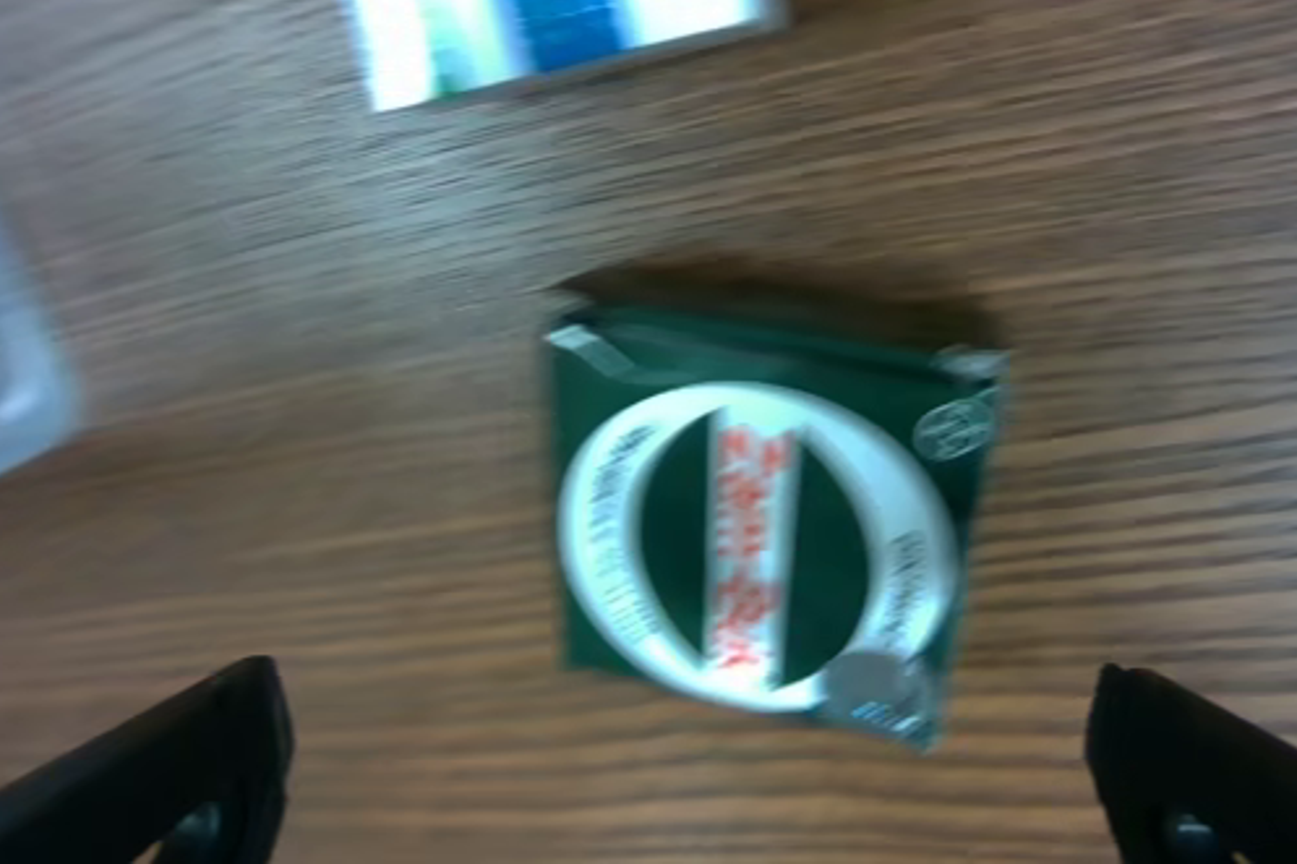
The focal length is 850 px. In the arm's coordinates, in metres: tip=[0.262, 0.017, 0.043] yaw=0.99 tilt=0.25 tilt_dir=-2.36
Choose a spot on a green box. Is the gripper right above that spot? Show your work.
Green box: at (771, 531)
Where the gripper would land: (758, 566)
Gap right in the picture ≈ 0.002 m
Gap up in the picture ≈ 0.006 m
Picture right, in the arm's axes = (cos(yaw), sin(yaw)) = (cos(0.99), sin(0.99)) = (0.549, 0.836)
Picture up, in the arm's axes = (-sin(yaw), cos(yaw)) = (-0.836, 0.549)
Move = gap right * picture right + gap up * picture up = 0.002 * (0.549, 0.836) + 0.006 * (-0.836, 0.549) = (-0.004, 0.005) m
New position = tip + move = (0.262, 0.017) + (-0.004, 0.005) = (0.258, 0.022) m
Distance to move = sqrt((-0.004)^2 + 0.005^2) = 0.006 m
Lined up (within 0.02 m)? 0.006 < 0.02, so yes
